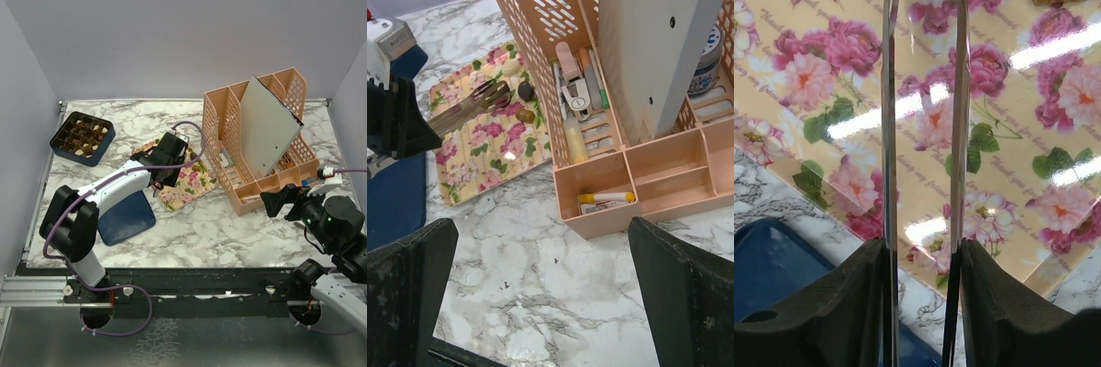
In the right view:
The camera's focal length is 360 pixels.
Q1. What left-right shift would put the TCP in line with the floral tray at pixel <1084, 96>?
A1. right: 8.7 cm

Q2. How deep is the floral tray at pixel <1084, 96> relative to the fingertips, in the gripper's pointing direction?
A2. 9.1 cm

